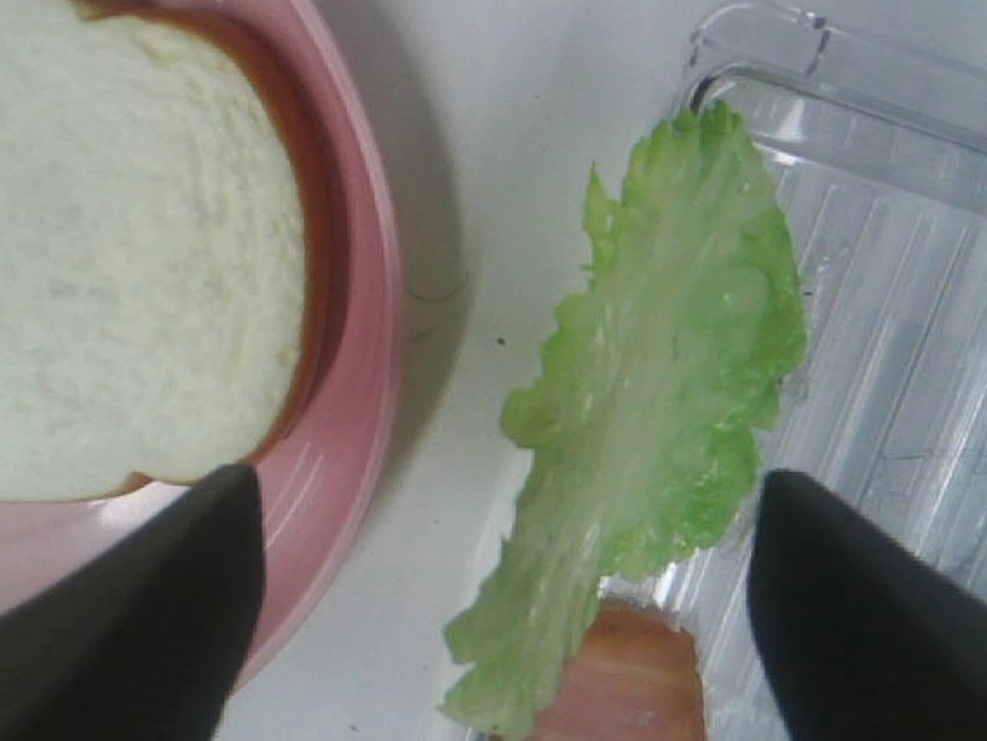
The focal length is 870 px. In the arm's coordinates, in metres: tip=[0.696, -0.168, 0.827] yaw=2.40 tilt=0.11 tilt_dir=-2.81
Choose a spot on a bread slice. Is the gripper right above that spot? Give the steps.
Bread slice: at (136, 163)
Spot straight below the gripper: (512, 529)
Gap right in the picture ~ -0.066 m
Gap up in the picture ~ 0.044 m
Picture right, in the arm's axes = (cos(yaw), sin(yaw)) = (cos(2.40), sin(2.40)) = (-0.737, 0.675)
Picture up, in the arm's axes = (-sin(yaw), cos(yaw)) = (-0.675, -0.737)
Move = gap right * picture right + gap up * picture up = -0.066 * (-0.737, 0.675) + 0.044 * (-0.675, -0.737) = (0.019, -0.077) m
New position = tip + move = (0.696, -0.168) + (0.019, -0.077) = (0.715, -0.245) m
Distance to move = sqrt(0.019**2 + (-0.077)**2) = 0.079 m
Lined up (within 0.02 m)? 0.079 >= 0.02, so no
